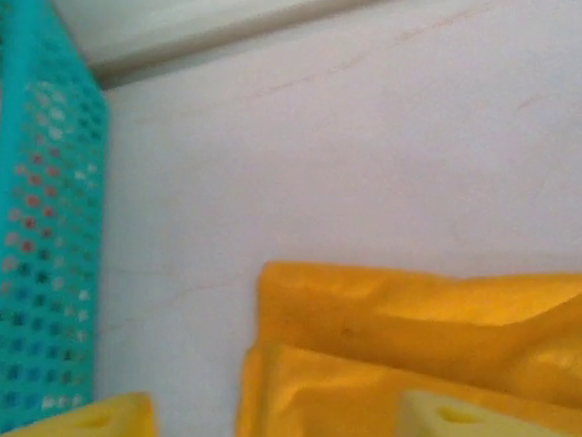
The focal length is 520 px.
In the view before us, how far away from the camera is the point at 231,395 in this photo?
244 millimetres

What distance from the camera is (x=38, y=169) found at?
22.5 centimetres

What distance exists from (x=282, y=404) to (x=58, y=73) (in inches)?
7.67

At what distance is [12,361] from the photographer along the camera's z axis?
19.5 centimetres

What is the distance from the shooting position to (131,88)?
12.85 inches

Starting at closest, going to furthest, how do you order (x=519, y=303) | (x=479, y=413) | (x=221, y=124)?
(x=479, y=413), (x=519, y=303), (x=221, y=124)

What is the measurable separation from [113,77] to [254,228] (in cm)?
16.0

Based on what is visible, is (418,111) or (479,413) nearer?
(479,413)

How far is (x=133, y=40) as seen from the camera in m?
0.324

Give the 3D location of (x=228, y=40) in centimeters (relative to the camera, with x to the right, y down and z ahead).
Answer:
(-3.9, -10.9, 31.7)

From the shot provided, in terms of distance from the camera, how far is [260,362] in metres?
0.236

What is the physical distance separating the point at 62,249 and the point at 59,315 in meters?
0.032

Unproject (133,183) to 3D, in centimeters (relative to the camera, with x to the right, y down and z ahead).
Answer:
(-9.3, -2.1, 30.2)

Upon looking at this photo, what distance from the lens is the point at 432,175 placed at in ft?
0.811

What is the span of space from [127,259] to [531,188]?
208mm

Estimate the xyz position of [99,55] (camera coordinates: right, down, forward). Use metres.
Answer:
(-0.125, -0.106, 0.332)

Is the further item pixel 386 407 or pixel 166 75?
pixel 166 75

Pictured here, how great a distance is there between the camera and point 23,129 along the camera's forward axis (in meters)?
0.204

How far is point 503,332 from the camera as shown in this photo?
0.214 metres

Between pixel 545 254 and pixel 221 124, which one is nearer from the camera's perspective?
pixel 545 254

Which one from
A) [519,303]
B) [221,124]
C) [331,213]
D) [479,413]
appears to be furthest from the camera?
[221,124]

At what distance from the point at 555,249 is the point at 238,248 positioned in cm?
14.5

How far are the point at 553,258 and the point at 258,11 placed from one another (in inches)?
8.21
